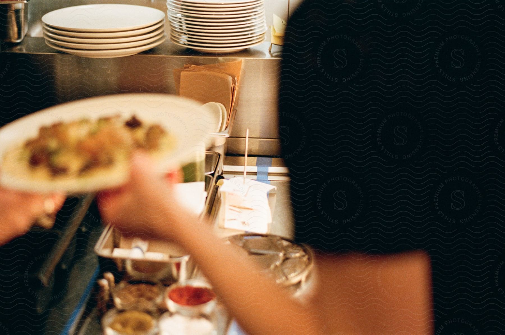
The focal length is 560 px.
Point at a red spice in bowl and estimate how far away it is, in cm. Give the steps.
Pixel: (191, 295)
Edge pixels: (168, 295), (215, 295)
Span in pixels = 215 - 168 = 47 px
Physical span ≈ 8.9 cm
Distance from the camera = focal length · physical span / span in pixels = 560 · 8.9 / 47 = 106.0 cm
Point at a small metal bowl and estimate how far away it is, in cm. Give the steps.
Pixel: (136, 299)
Edge pixels: (110, 294), (162, 298)
Span in pixels = √((162 - 110)² + (298 - 294)²) = 52 px
Physical span ≈ 9.9 cm
Distance from the camera = focal length · physical span / span in pixels = 560 · 9.9 / 52 = 106.6 cm
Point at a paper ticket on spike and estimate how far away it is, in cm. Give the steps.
Pixel: (246, 205)
Edge pixels: (219, 192), (271, 216)
Span in pixels = √((271 - 219)² + (216 - 192)²) = 57 px
Physical span ≈ 12.9 cm
Distance from the camera = focal length · physical span / span in pixels = 560 · 12.9 / 57 = 126.7 cm
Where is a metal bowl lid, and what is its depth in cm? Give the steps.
Pixel: (277, 255)
Edge pixels: (229, 236), (310, 271)
Span in pixels = √((310 - 229)² + (271 - 236)²) = 88 px
Physical span ≈ 18.4 cm
Distance from the camera = focal length · physical span / span in pixels = 560 · 18.4 / 88 = 117.1 cm
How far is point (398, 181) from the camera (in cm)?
133.5
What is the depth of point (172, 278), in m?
1.08
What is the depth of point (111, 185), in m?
0.92
